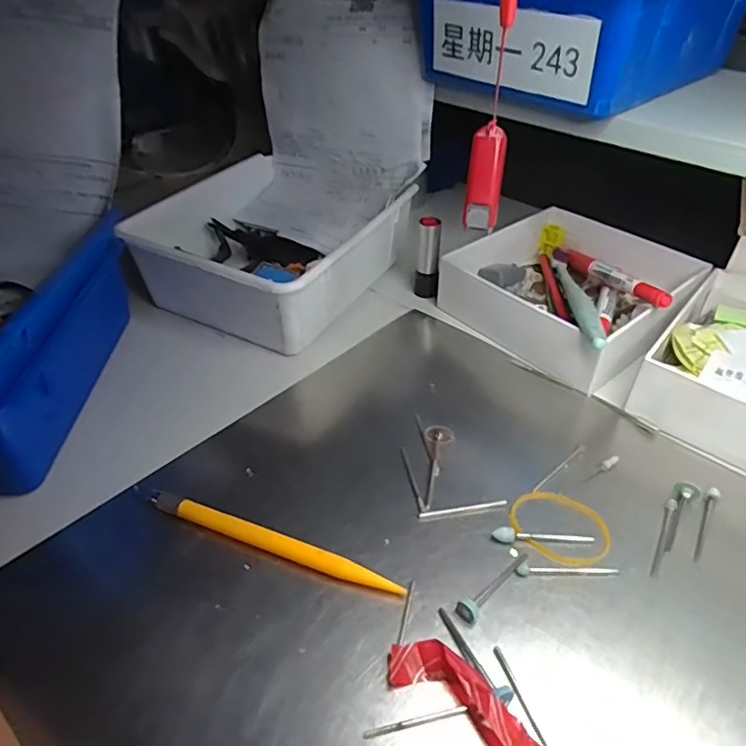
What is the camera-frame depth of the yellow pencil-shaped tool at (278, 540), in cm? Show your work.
Opposite edges: (150, 497), (406, 593)
Real size parallel to the image plane ≈ 12.7 cm
Size in the image = sqrt((406 - 150)^2 + (593 - 497)^2) = 273 px
Focal length ≈ 570 px
Distance from the camera = focal length * real size / size in the image = 570 * 12.7 / 273 = 26.5 cm
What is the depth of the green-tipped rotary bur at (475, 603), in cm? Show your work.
Opposite edges: (525, 553), (466, 625)
Real size parallel to the image plane ≈ 4.0 cm
Size in the image = sqrt((525 - 466)^2 + (625 - 553)^2) = 93 px
Distance from the camera = focal length * real size / size in the image = 570 * 4.0 / 93 = 24.5 cm
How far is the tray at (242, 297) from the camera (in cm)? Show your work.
Opposite edges: (117, 234), (406, 234)
Real size parallel to the image plane ≈ 21.9 cm
Size in the image = 406 - 117 = 289 px
Distance from the camera = focal length * real size / size in the image = 570 * 21.9 / 289 = 43.2 cm
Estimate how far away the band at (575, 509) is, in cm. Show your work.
Opposite edges: (511, 503), (609, 552)
Real size parallel to the image plane ≈ 5.2 cm
Size in the image = sqrt((609 - 511)^2 + (552 - 503)^2) = 110 px
Distance from the camera = focal length * real size / size in the image = 570 * 5.2 / 110 = 26.9 cm
